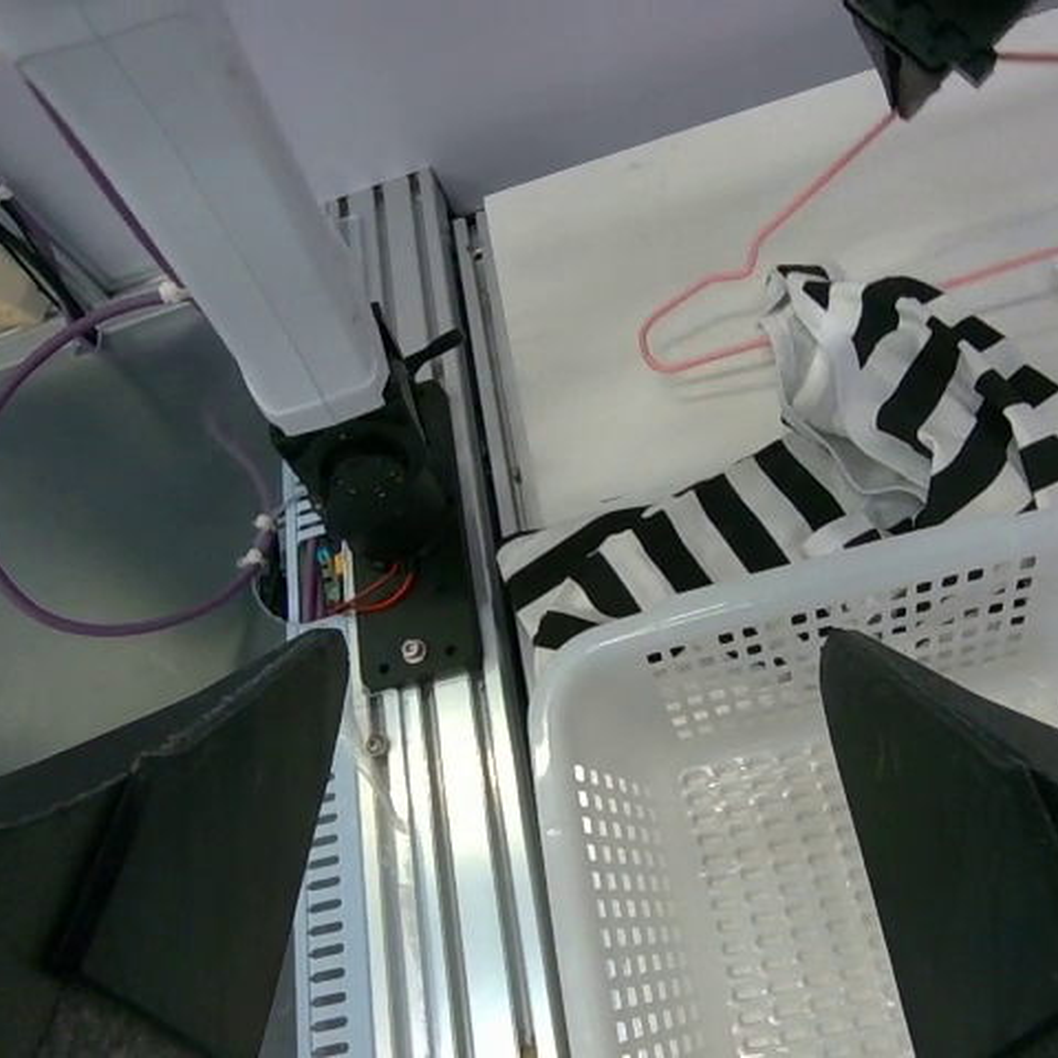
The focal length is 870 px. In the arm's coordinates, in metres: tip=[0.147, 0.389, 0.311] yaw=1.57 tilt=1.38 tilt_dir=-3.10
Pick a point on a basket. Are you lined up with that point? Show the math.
Basket: pixel (717, 924)
Going straight down, the gripper lands at: (731, 876)
Offset right in the image: about -0.008 m
Offset up in the image: about -0.020 m
Image right, in the arm's axes = (cos(yaw), sin(yaw)) = (cos(1.57), sin(1.57)) = (0.001, 1.000)
Image up, in the arm's axes = (-sin(yaw), cos(yaw)) = (-1.000, 0.001)
Move = offset right * image right + offset up * image up = -0.008 * (0.001, 1.000) + (-0.020) * (-1.000, 0.001) = (0.020, -0.008) m
Target = tip + move = (0.147, 0.389) + (0.020, -0.008) = (0.167, 0.381) m
Distance to move = sqrt(0.020^2 + (-0.008)^2) = 0.022 m
Lined up (within 0.02 m)? 0.022 >= 0.02, so no
